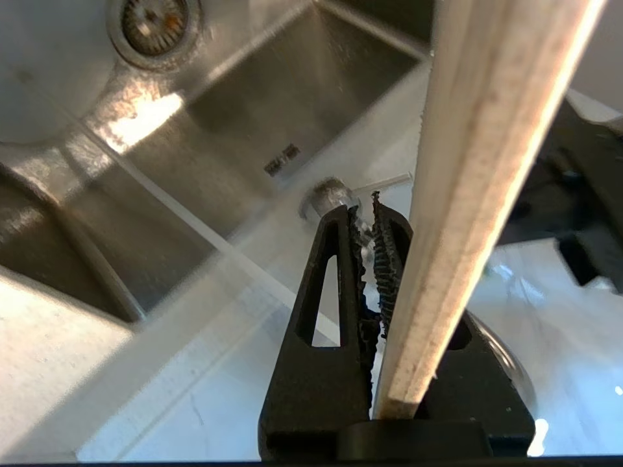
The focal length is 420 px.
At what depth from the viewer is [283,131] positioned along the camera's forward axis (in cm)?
52.7

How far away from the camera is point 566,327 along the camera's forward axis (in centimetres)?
50.4

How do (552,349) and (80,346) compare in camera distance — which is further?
(552,349)

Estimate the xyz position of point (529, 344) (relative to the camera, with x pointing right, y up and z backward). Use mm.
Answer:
(267, -136, -497)

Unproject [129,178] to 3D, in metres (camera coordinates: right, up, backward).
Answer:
(-0.225, 0.068, -0.519)

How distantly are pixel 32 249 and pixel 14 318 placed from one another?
9.3cm

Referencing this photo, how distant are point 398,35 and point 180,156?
0.33 m

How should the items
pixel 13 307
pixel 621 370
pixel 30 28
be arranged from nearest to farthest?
pixel 13 307 → pixel 30 28 → pixel 621 370

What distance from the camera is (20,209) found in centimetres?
43.3

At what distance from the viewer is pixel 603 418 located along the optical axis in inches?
18.06

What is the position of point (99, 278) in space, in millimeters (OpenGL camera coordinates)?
(-231, -49, -460)

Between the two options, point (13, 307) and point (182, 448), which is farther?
point (182, 448)

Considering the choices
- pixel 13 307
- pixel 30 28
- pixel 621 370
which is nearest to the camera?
pixel 13 307

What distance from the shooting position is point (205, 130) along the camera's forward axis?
0.54m

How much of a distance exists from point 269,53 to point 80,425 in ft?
1.68

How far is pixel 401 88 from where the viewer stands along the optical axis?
0.54m

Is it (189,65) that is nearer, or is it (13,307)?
(13,307)

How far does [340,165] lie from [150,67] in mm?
253

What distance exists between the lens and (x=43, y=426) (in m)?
0.42

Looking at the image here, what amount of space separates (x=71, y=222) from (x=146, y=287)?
0.423 feet

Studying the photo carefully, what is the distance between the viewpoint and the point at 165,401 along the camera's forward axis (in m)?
0.51

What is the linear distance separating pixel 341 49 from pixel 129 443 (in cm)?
57.0

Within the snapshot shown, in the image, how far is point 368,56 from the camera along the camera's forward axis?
56.2cm
